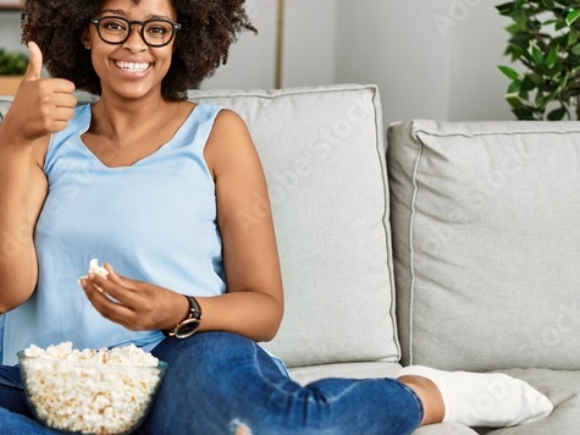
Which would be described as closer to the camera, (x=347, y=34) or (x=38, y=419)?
(x=38, y=419)

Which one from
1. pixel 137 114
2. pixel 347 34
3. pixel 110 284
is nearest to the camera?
pixel 110 284

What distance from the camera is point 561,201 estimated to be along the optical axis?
5.77 ft

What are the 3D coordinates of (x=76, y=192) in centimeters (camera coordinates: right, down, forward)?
(-31, -4, 148)

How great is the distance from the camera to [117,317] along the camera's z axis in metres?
1.28

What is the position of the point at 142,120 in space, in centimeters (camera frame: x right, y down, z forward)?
(-22, -15, 157)

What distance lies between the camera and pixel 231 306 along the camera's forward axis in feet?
4.62

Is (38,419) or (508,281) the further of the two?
(508,281)

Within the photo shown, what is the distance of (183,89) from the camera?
166cm

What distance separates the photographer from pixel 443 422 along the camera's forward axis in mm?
1482

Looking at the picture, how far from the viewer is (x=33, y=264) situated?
4.77 ft

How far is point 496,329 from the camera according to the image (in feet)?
5.71

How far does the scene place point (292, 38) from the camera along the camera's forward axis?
4139mm

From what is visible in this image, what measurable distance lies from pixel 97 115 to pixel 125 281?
1.37ft

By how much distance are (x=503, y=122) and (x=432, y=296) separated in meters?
0.33

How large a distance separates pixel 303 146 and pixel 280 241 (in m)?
0.16

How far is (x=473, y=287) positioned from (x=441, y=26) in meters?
1.45

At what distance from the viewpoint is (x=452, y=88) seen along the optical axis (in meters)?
2.98

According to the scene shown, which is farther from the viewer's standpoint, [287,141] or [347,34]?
[347,34]

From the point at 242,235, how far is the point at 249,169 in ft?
0.35

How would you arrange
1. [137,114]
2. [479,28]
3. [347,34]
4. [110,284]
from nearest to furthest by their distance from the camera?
[110,284] → [137,114] → [479,28] → [347,34]

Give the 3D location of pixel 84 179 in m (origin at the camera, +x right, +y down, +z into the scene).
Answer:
(-0.30, -0.06, 1.50)

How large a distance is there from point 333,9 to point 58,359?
3164mm
